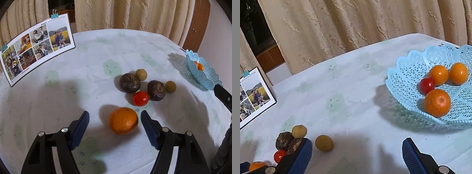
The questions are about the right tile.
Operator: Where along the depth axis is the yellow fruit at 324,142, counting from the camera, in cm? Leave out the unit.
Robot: 21.0
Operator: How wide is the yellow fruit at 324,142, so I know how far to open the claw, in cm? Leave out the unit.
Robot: 2.9
